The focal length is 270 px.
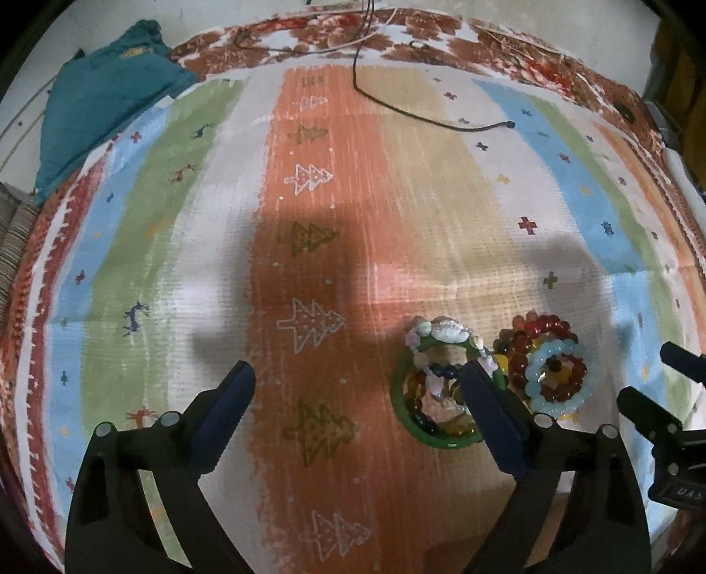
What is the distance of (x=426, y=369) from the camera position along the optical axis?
16.1 centimetres

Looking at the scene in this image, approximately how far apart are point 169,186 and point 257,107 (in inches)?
5.90

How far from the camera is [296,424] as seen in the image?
14.4 cm

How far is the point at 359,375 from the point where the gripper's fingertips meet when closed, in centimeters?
3.4

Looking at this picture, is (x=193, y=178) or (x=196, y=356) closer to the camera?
(x=196, y=356)

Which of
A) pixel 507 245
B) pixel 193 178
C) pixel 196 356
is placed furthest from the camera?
pixel 193 178

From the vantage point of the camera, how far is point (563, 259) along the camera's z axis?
0.194 metres

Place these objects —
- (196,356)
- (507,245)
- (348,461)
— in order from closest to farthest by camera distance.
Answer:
1. (348,461)
2. (196,356)
3. (507,245)

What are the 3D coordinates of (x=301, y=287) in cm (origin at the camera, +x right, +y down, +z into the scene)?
(-3.7, -0.3, 17.9)

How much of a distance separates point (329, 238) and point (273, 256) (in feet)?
0.139

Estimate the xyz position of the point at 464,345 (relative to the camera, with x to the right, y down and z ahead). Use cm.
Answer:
(6.9, 3.5, 16.3)

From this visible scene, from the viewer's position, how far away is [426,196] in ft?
0.713

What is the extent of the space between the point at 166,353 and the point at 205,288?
0.186 ft

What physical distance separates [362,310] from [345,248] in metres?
0.047

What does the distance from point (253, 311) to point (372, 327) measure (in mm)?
79

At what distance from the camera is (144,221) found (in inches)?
7.93

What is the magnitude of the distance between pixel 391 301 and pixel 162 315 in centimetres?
16.9

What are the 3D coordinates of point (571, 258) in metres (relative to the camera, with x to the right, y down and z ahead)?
(0.200, -0.031, 0.195)

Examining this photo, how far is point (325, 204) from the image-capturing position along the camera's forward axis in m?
0.209

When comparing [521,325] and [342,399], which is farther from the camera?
[521,325]

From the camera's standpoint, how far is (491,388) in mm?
82

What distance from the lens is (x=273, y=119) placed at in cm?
25.7

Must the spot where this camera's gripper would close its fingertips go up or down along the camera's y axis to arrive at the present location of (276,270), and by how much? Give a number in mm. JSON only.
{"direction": "up", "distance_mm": 50}

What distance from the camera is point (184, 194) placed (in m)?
0.212

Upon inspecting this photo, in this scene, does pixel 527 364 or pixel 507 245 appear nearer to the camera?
pixel 527 364

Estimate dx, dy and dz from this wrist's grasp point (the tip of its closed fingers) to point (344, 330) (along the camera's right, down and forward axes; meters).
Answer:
(-0.008, -0.010, 0.040)

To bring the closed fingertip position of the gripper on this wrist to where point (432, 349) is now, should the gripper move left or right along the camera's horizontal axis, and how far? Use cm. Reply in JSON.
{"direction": "right", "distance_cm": 4.9}
